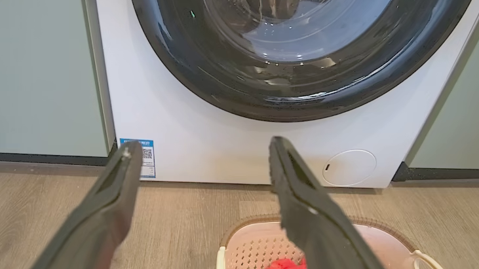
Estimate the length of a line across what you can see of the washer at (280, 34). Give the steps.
Real span ≈ 59.8 cm
Edges: (101, 34), (470, 34)
Apparent span = 470 - 101 = 369 px
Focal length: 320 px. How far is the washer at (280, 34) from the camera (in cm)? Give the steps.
Depth = focal length × real span / apparent span = 320 × 59.8 / 369 = 51.9 cm
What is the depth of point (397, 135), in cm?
63.4
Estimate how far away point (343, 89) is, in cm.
53.1
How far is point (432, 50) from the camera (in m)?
0.483
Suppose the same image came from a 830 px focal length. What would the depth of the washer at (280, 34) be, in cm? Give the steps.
Depth = focal length × real span / apparent span = 830 × 59.8 / 369 = 134.5 cm
